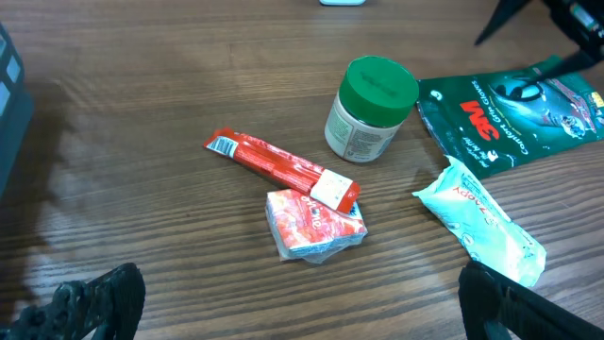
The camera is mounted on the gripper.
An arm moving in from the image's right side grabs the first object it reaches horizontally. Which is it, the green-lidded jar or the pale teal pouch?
the pale teal pouch
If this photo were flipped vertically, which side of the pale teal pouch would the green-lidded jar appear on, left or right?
left
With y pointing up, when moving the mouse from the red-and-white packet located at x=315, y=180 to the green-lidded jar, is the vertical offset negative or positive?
positive
